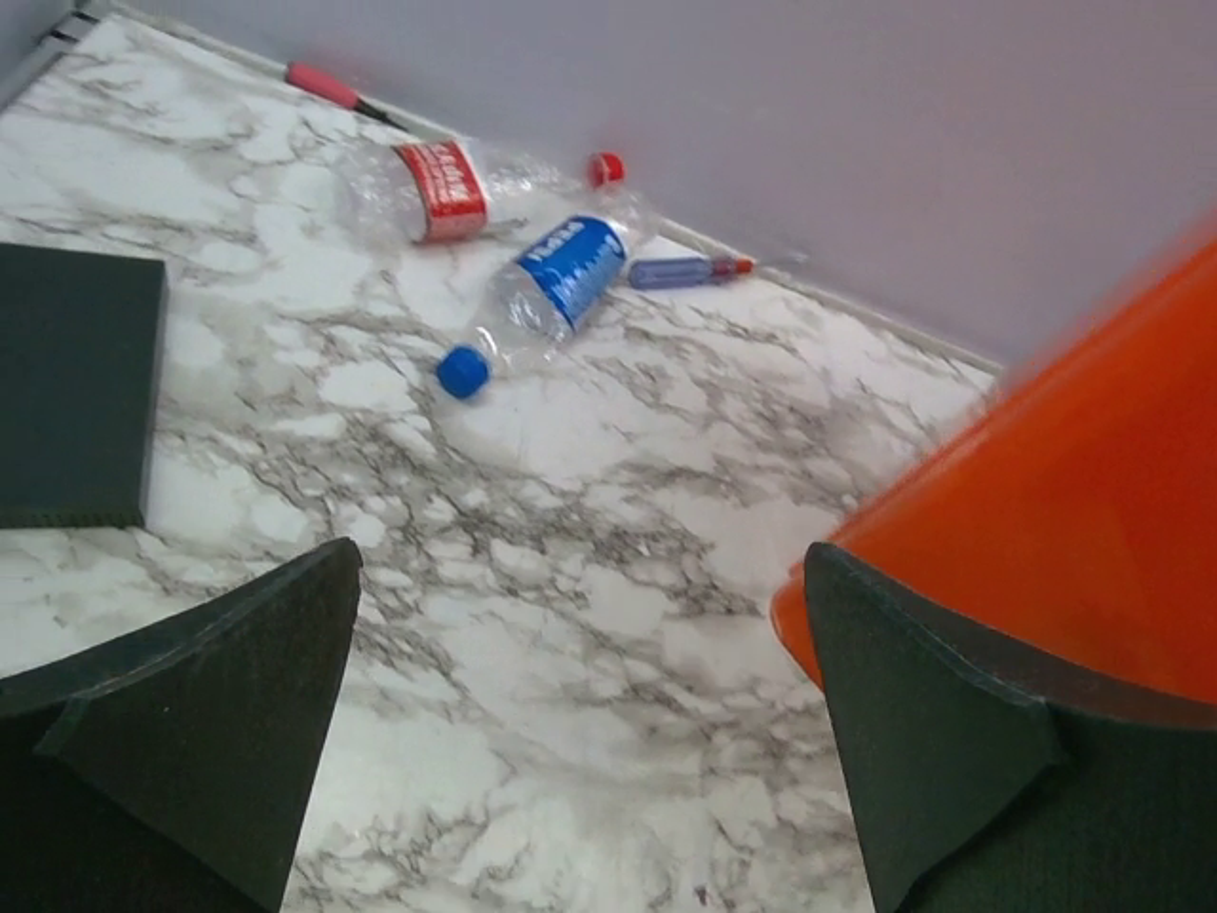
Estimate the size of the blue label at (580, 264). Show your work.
Real span: about 5.6 cm
Edges: (551, 230), (603, 291)
Span in the image = sqrt((603 - 551)^2 + (291 - 230)^2) = 80 px
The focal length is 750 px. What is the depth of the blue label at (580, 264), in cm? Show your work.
Distance = focal length * real span / span in the image = 750 * 5.6 / 80 = 52.5 cm
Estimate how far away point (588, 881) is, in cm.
37.2
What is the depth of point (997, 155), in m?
0.582
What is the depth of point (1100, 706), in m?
0.069
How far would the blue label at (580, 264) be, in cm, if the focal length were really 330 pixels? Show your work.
Distance = focal length * real span / span in the image = 330 * 5.6 / 80 = 23.1 cm
